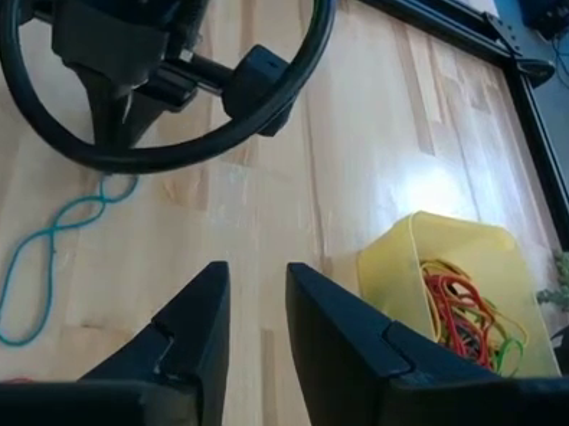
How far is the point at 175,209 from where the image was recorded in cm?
32.7

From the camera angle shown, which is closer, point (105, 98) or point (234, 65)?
point (105, 98)

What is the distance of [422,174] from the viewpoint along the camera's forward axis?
502 millimetres

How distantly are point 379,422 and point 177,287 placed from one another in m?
0.25

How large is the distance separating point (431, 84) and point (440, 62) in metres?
0.05

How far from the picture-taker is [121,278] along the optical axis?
0.938 feet

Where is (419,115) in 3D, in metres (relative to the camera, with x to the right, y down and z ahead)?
(0.148, -0.109, 0.544)

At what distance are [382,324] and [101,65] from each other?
0.18m

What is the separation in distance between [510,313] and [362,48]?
0.31 m

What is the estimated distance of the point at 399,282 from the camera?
352 mm

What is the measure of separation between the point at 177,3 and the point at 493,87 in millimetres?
568

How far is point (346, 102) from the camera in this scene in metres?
0.48

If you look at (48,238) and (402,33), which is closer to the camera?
(48,238)

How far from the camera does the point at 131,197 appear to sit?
0.31 metres

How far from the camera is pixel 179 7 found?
215 mm

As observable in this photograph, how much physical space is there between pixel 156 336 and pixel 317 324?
3.2 centimetres

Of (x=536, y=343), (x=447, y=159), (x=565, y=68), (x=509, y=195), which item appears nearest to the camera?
(x=536, y=343)

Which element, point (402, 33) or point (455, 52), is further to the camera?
point (455, 52)

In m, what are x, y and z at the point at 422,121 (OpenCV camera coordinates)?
(0.151, -0.102, 0.544)

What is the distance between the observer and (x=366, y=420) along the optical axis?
0.07 meters

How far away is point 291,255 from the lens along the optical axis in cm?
36.8

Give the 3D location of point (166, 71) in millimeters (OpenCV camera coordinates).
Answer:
(-67, -80, 256)

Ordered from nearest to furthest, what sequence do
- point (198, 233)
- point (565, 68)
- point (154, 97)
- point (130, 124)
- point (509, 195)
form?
point (154, 97) < point (130, 124) < point (198, 233) < point (509, 195) < point (565, 68)
